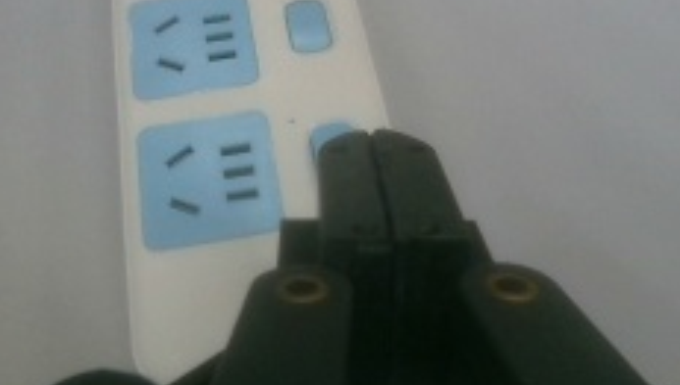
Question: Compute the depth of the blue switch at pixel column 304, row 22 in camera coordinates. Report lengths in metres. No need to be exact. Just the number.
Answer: 0.18

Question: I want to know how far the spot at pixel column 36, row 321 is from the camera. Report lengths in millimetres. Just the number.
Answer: 175

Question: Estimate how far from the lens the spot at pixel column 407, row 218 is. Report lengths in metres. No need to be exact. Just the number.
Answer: 0.09

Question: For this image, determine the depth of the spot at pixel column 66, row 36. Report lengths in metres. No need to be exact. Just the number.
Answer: 0.21

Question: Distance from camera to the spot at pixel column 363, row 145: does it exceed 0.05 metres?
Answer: yes

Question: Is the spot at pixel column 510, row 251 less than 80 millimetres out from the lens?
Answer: no

